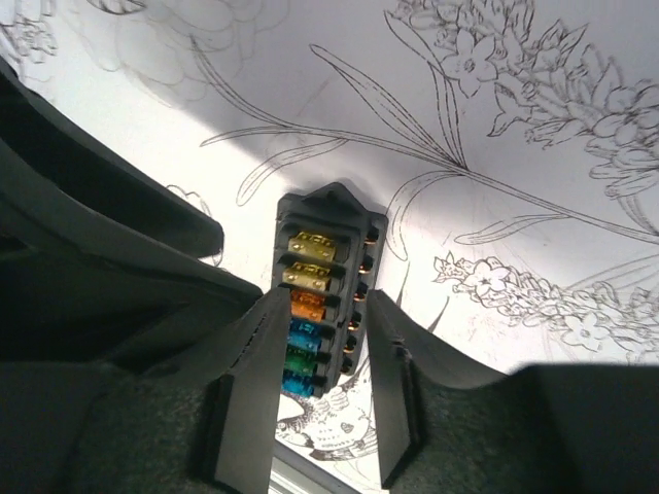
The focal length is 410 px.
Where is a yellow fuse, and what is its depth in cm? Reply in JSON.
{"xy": [307, 244], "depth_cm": 17.2}
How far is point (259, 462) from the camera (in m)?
0.10
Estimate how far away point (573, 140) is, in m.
0.16
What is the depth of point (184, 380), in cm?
6.6
